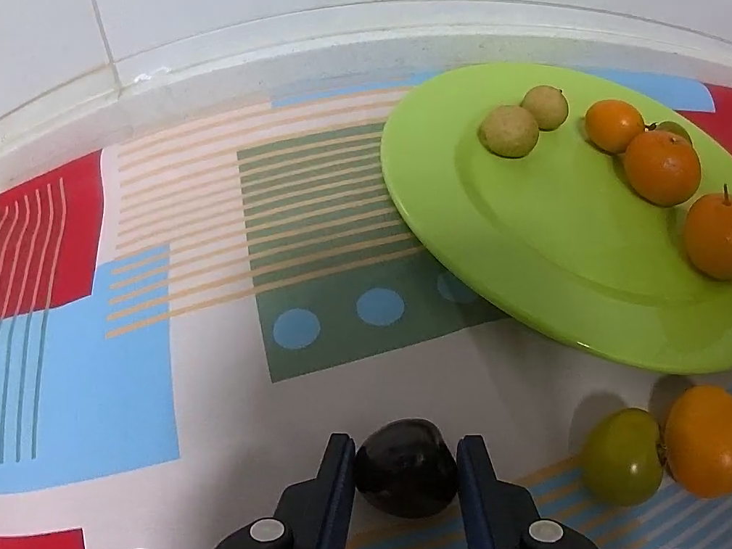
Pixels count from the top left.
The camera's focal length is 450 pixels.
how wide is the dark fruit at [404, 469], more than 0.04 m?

nope

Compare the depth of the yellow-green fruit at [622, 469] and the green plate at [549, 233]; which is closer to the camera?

the yellow-green fruit

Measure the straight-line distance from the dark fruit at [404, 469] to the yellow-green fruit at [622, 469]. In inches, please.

around 2.4 in

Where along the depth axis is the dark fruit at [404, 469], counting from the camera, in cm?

around 10.5 cm

